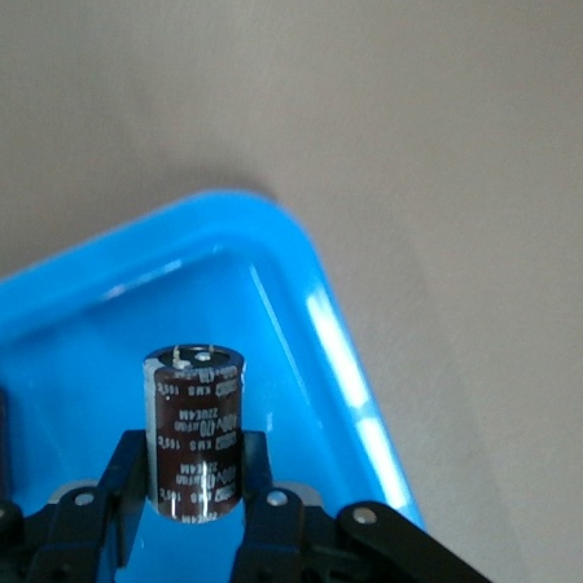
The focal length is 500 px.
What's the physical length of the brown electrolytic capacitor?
It's 0.052 m long.
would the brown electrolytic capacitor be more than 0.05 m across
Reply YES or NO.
NO
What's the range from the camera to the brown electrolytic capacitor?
Maybe 0.140 m.
